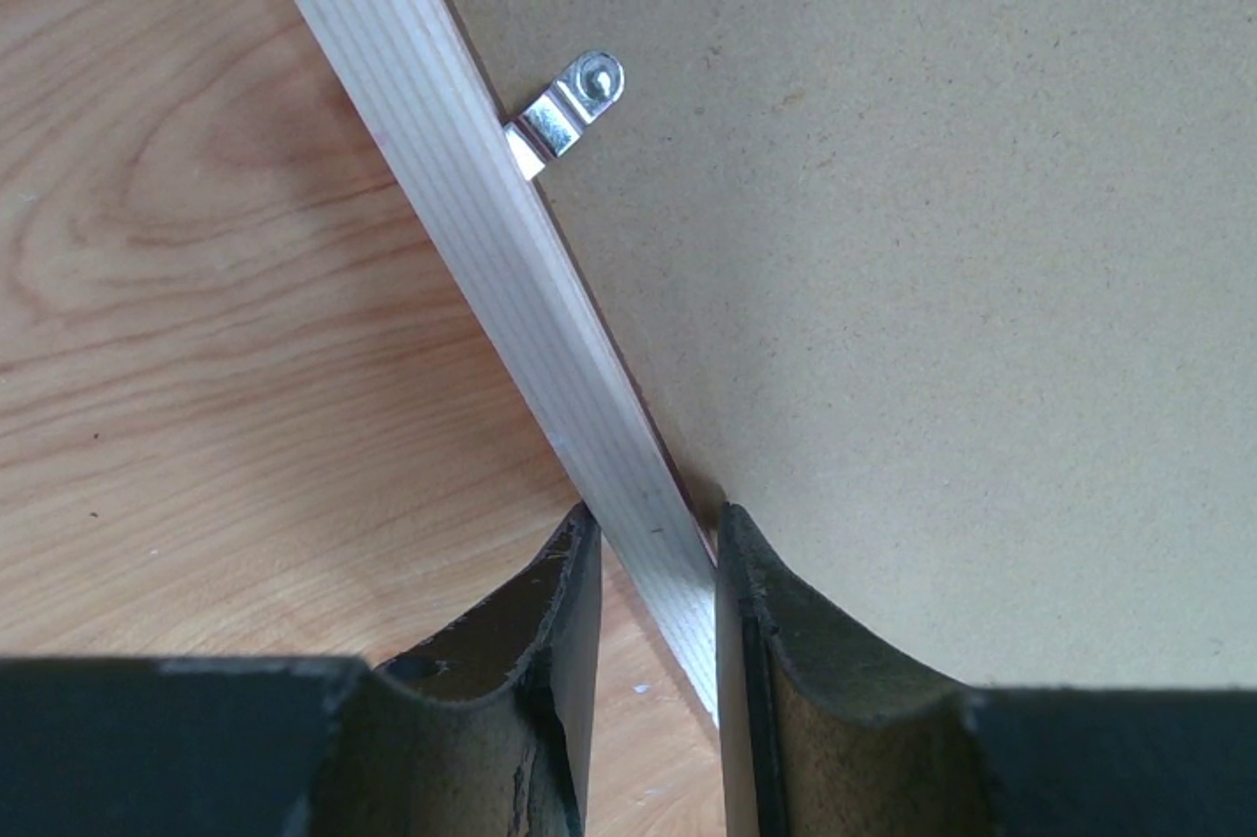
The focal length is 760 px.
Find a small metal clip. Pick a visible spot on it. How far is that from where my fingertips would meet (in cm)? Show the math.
Where the fingertips would meet: pixel (658, 519), depth ≈ 14.9 cm
Small metal clip: pixel (545, 131), depth ≈ 11.3 cm
Forward = object depth - fingertip depth = 11.3 - 14.9 = -3.6 cm
Right of the fingertips ≈ -1.6 cm
Down from the fingertips ≈ -6.2 cm
Distance = sqrt(forward^2 + right^2 + down^2) = sqrt((-3.6)^2 + (-1.6)^2 + (-6.2)^2) = 7.3 cm
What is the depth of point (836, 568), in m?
0.164
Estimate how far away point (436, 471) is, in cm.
14.3
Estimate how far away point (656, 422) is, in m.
0.140
